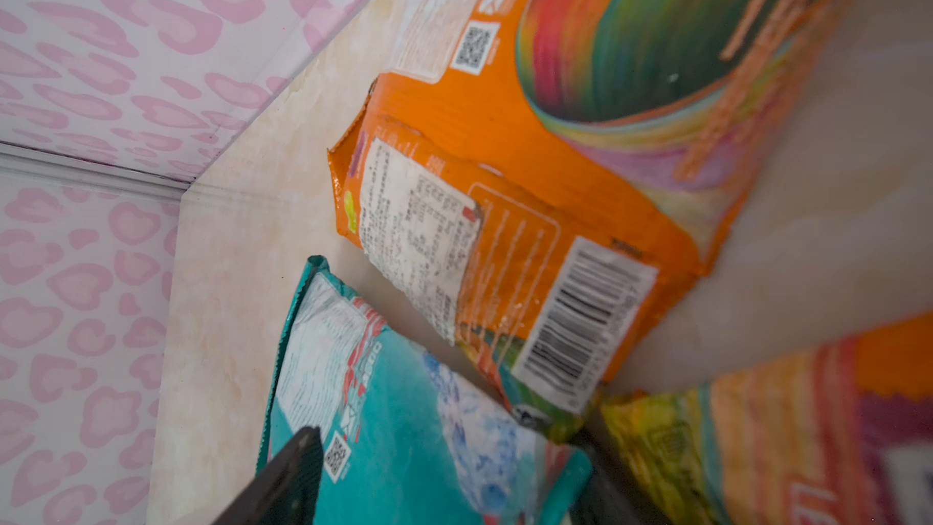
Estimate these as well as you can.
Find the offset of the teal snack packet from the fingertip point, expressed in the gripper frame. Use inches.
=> 0.0in to the right, then 0.1in down, then 0.3in back.
